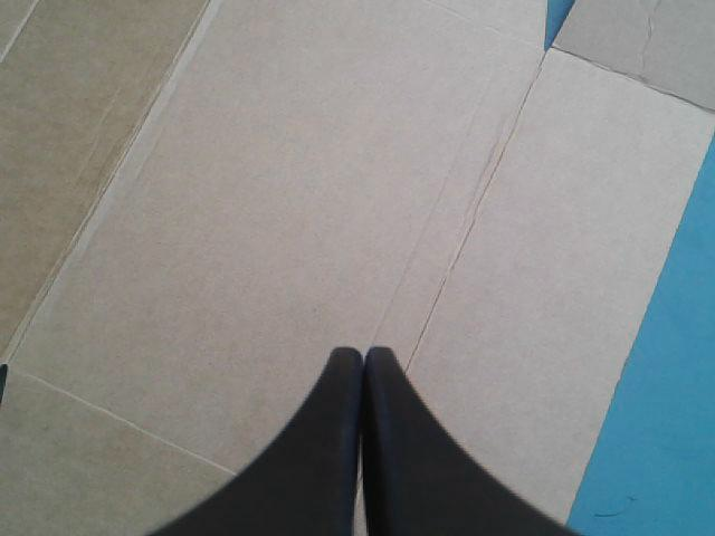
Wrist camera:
camera depth of the spot at pixel [596, 77]:
30.7 cm
camera range to the spot at pixel [606, 139]:
30.1 cm
the spot at pixel [594, 222] z-depth:
29.3 cm
